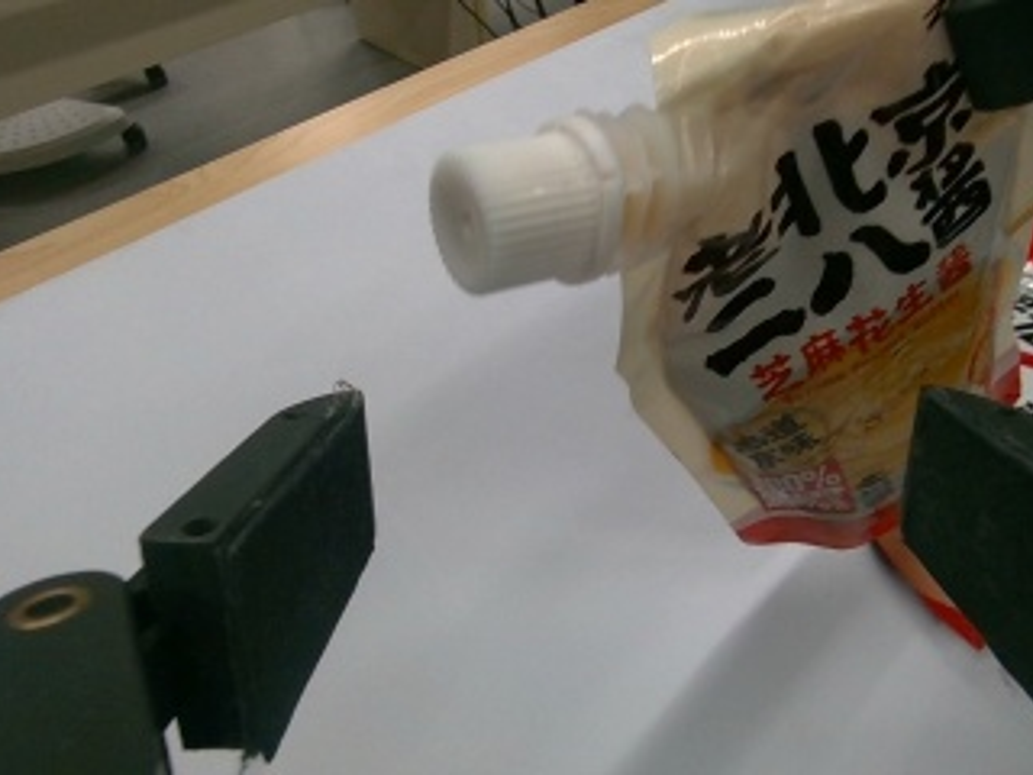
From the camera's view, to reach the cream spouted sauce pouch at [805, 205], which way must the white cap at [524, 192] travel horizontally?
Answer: right
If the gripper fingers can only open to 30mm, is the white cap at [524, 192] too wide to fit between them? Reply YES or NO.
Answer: NO
